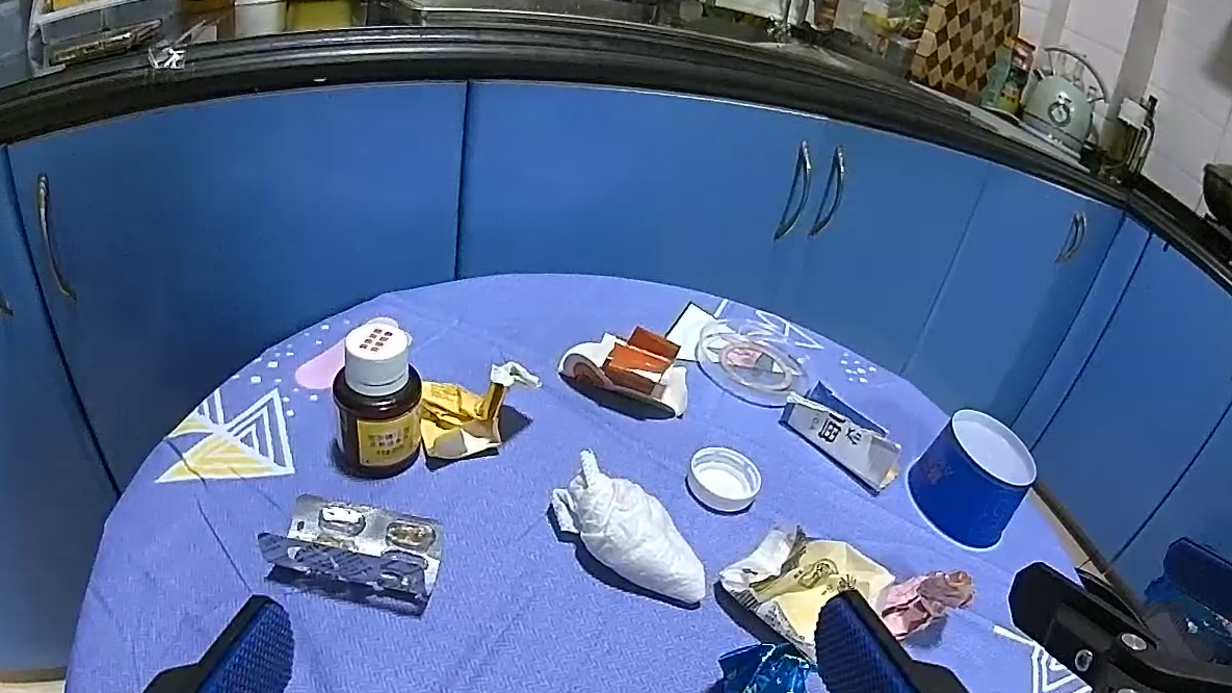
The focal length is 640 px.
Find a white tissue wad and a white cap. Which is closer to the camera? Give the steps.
White tissue wad: at (628, 535), depth ≈ 28.0 cm
White cap: at (724, 480), depth ≈ 34.3 cm
Depths: 28.0 < 34.3
Closer to the camera: white tissue wad
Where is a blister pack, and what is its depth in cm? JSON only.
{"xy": [352, 553], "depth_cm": 25.4}
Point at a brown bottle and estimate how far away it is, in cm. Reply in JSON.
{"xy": [375, 410], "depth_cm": 29.1}
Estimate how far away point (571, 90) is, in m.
0.466
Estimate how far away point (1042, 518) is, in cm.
36.5
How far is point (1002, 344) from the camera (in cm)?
102.8
